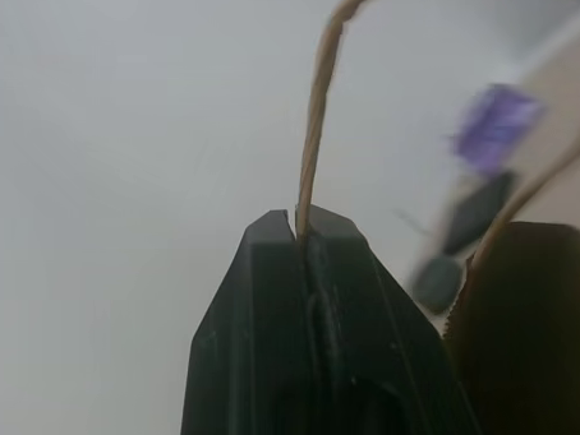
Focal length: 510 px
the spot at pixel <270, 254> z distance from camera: 75 mm
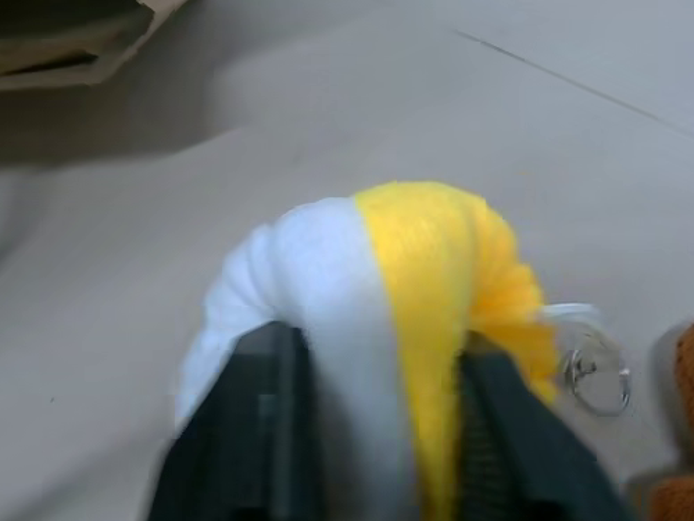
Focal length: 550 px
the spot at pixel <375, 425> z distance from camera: 75 mm
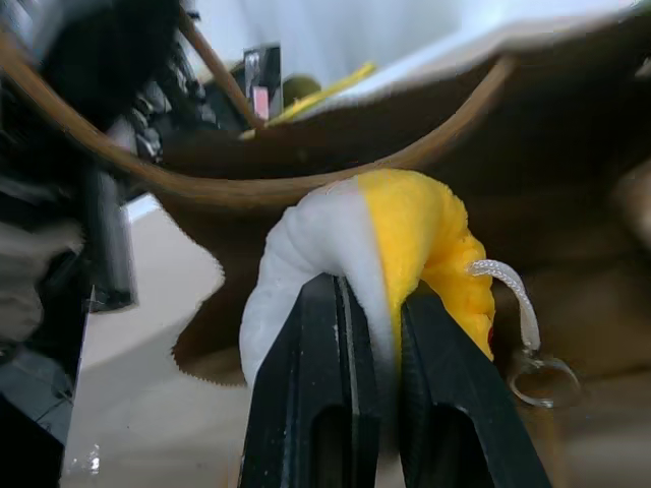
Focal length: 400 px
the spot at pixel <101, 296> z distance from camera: 115 mm
